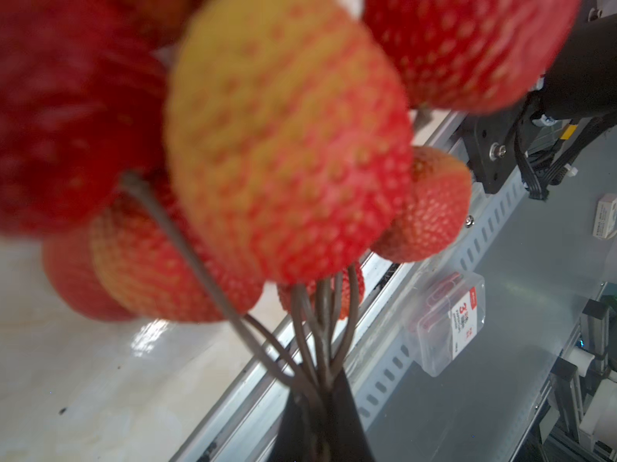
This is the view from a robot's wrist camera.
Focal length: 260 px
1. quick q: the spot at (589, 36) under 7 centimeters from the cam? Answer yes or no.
no
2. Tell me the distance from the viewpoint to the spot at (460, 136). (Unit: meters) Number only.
0.191
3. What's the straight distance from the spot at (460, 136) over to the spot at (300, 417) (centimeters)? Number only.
20.4
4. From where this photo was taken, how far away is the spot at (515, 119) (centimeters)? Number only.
20.5
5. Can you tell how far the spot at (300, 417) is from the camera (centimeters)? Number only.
6.8
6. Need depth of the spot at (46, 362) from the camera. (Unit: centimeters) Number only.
10.3
